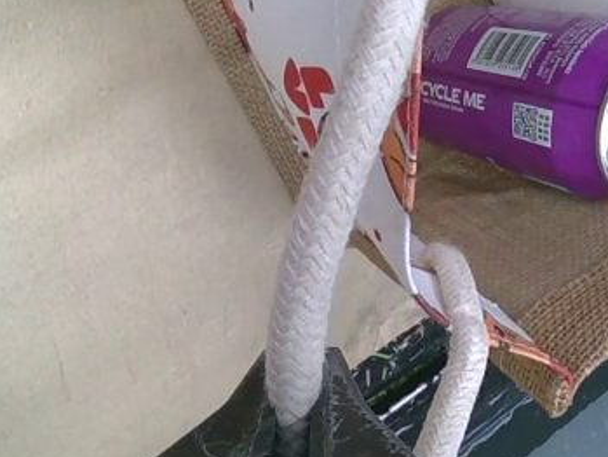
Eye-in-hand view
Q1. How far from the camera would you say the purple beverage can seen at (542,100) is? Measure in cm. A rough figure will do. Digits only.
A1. 23

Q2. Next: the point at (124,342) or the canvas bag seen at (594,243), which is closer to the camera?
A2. canvas bag seen at (594,243)

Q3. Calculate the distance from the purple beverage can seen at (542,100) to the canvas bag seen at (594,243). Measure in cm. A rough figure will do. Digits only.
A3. 5

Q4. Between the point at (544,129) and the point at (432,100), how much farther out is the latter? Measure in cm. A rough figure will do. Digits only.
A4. 5

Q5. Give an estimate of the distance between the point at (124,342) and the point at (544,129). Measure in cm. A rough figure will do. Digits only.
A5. 19

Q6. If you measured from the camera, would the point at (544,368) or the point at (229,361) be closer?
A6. point at (544,368)

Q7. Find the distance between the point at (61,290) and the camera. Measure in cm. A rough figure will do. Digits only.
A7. 27

